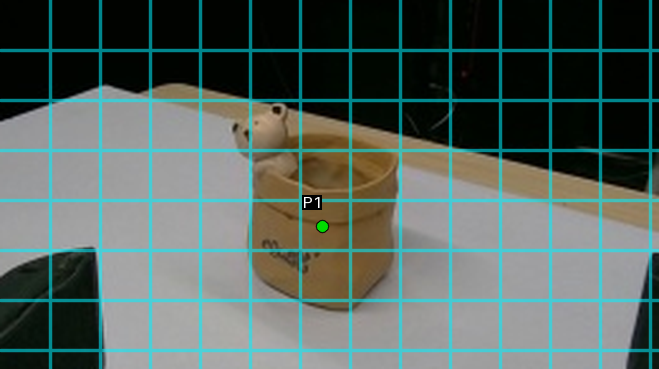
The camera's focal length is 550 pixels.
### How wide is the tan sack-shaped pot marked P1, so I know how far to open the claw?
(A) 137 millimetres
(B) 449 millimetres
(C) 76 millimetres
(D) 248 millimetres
C

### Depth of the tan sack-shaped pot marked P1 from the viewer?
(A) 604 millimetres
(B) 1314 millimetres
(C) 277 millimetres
C

